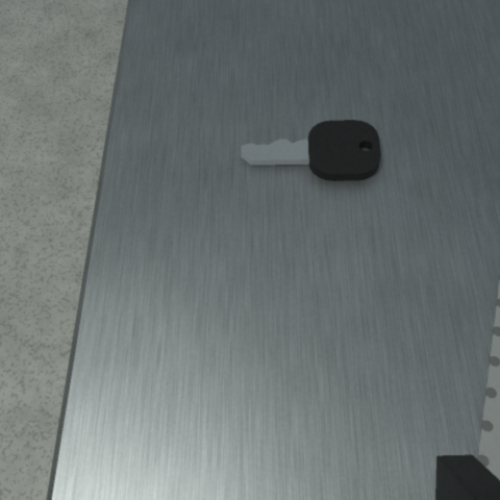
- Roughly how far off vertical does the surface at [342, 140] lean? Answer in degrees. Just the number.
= 90
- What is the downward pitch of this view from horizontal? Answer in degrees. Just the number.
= 58
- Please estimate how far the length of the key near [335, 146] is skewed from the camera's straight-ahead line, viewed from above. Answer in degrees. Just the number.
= 85
